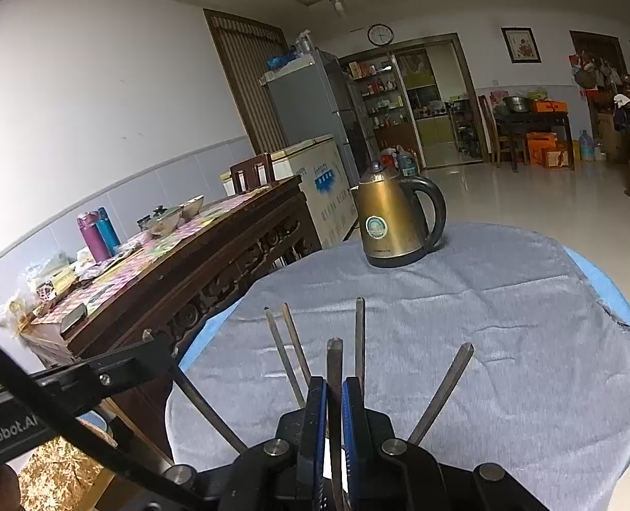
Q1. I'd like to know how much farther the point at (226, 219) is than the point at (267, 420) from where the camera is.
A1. 43 centimetres

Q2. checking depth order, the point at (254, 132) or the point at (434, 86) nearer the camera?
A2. The point at (254, 132)

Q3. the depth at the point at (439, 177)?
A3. 377 centimetres

